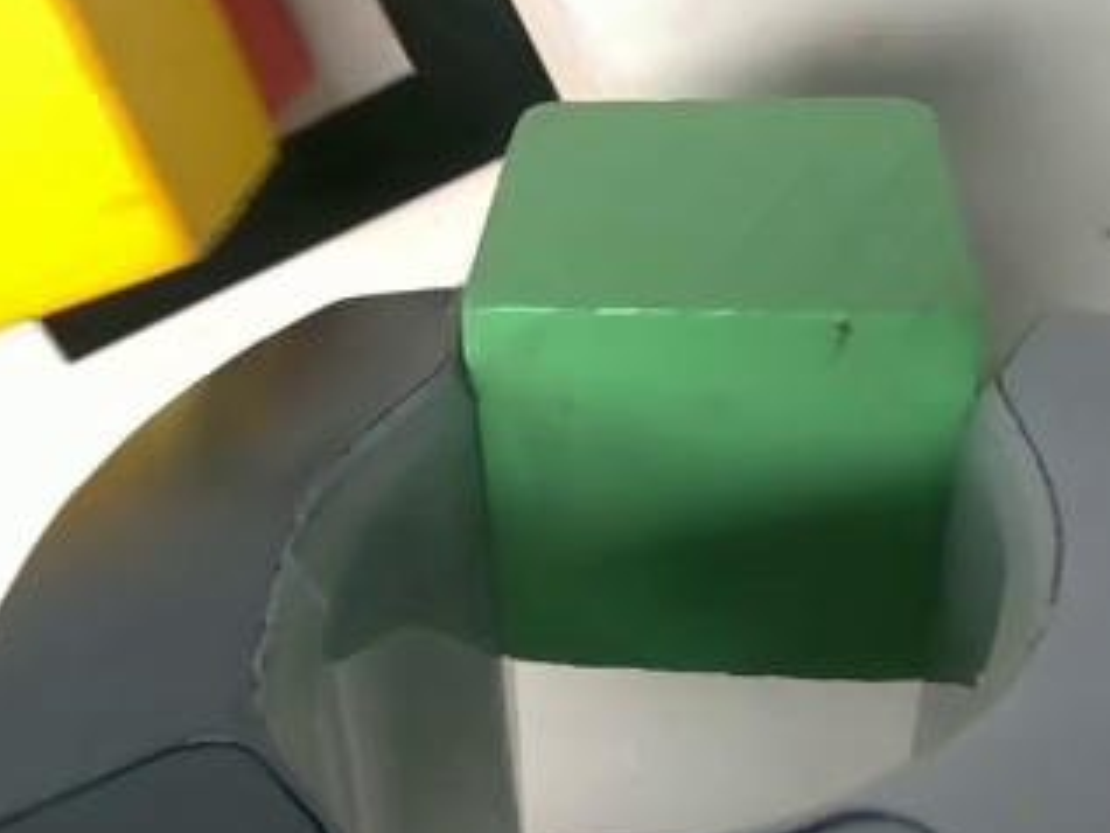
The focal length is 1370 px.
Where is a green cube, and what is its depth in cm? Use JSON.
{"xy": [719, 327], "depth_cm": 9.9}
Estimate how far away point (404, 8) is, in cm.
20.3
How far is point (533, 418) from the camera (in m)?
0.11
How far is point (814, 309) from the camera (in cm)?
9.8
